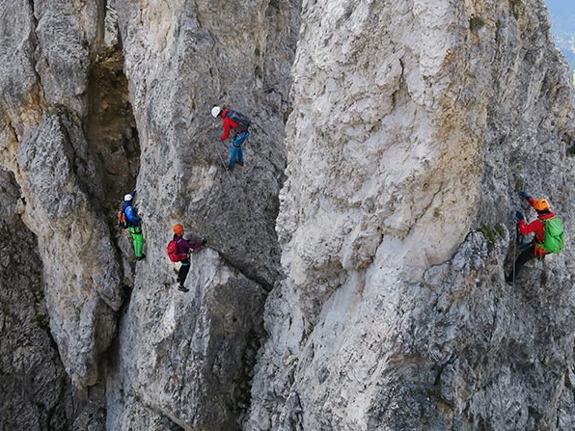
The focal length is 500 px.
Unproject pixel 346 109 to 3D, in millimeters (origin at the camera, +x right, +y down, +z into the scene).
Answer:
(1694, -3022, 13992)

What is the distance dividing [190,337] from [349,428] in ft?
27.9

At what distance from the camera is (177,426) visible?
2226cm

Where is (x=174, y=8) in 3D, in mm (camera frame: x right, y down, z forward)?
(-4508, -8303, 19949)

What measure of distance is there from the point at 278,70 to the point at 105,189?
11.2m

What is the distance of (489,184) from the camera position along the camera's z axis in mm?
13831

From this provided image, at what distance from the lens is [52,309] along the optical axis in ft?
94.5

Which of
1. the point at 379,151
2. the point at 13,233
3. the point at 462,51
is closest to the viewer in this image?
the point at 462,51

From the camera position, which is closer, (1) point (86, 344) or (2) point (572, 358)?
(2) point (572, 358)

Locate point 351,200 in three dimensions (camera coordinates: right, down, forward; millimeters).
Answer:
(1901, -464, 14638)

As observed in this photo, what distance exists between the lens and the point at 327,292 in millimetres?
16525

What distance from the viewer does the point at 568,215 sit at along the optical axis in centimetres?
1740

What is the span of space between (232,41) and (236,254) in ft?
28.2

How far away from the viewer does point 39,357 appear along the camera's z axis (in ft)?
95.7

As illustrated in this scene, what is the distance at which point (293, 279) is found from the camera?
1688 cm

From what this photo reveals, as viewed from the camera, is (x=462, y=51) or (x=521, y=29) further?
(x=521, y=29)

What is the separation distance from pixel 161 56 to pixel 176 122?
3175 mm

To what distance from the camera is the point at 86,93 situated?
2517 cm

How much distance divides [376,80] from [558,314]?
33.5 ft

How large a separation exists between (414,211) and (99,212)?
17.7m

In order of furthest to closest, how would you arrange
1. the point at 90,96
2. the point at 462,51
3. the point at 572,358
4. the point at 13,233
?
the point at 13,233
the point at 90,96
the point at 572,358
the point at 462,51

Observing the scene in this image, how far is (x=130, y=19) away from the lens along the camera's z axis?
2296 centimetres

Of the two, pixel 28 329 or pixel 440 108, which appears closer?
pixel 440 108
